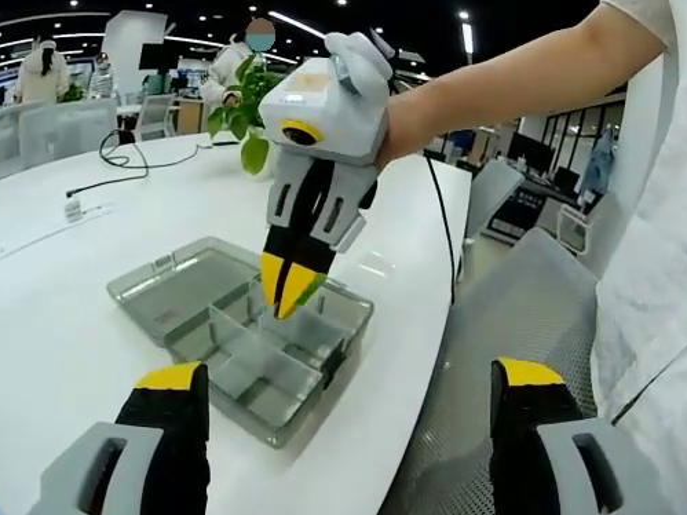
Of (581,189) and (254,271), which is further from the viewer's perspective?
(581,189)

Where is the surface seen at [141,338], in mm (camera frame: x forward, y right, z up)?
(228, -199, -83)

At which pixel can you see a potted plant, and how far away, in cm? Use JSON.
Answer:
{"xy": [242, 124], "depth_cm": 62.3}

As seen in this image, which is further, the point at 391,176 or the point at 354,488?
the point at 391,176

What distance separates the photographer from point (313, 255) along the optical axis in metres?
0.209

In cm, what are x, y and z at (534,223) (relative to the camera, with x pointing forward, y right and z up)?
(248.5, 195.2, 31.4)

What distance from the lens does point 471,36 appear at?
329.0cm

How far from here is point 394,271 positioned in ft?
1.443

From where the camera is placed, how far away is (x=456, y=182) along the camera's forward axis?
123.3 cm

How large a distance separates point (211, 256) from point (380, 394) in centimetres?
25.2

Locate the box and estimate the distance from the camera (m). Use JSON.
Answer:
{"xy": [229, 371], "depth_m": 0.230}

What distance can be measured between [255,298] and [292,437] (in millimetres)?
148

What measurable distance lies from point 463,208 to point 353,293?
0.694m

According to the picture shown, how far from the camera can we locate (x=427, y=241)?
1.861 ft

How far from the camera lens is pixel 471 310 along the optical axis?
13.26 inches

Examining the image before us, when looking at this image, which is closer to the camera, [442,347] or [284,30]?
[442,347]

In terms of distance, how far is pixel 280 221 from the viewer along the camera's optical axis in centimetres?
21.9

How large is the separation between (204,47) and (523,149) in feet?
18.234

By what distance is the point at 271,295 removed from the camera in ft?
0.714
